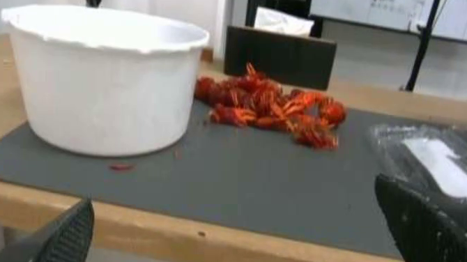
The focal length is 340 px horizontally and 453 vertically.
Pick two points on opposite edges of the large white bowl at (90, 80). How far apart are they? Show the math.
Physical size ≈ 17.5 cm
Edge pixels: (18, 72), (192, 93)
Size in the image = √((192 − 18)² + (93 − 72)²) = 175 px
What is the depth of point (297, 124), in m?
0.480
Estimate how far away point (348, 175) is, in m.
0.384
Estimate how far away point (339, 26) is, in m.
2.695
